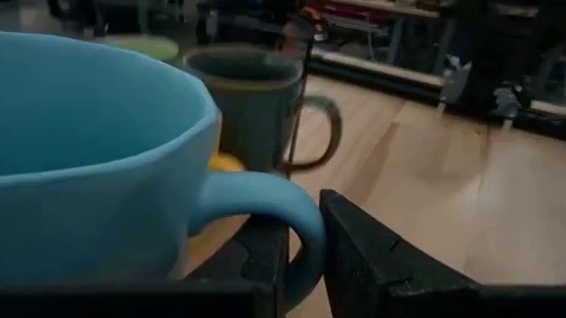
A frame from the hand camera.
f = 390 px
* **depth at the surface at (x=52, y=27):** 3.5 m
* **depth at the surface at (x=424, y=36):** 3.0 m
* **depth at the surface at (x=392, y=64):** 3.1 m
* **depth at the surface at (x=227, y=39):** 3.0 m
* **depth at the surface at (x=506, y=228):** 0.4 m
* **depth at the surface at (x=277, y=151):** 0.3 m
